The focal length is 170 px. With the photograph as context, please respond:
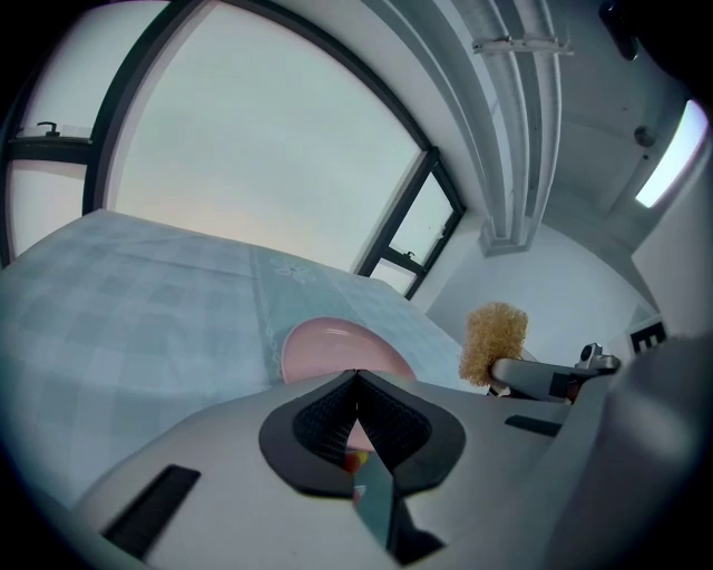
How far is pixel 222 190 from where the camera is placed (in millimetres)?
587

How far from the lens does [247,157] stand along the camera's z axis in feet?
1.87

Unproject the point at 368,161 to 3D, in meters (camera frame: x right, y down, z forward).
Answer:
(0.073, -0.751, 0.879)

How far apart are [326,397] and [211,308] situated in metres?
0.28

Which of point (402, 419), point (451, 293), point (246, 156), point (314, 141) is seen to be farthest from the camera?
point (451, 293)

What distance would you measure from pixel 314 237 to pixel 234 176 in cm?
54.6

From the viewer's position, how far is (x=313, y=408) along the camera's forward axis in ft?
0.20

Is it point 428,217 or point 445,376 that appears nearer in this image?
point 445,376

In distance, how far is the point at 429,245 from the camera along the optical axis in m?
1.63

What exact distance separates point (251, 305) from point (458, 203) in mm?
1877

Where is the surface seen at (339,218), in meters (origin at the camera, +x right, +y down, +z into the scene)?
(-0.106, -0.425, 1.011)

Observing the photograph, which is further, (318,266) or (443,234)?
(443,234)

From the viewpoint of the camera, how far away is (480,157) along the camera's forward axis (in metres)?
0.89

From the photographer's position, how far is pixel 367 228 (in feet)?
3.82

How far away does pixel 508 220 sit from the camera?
4.850 ft

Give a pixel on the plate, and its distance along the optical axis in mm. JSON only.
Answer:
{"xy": [331, 346], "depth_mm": 303}

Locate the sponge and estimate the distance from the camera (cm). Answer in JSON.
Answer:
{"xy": [496, 337], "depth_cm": 13.4}

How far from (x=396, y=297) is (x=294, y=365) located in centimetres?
69.7

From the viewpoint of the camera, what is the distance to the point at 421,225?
140.3 cm
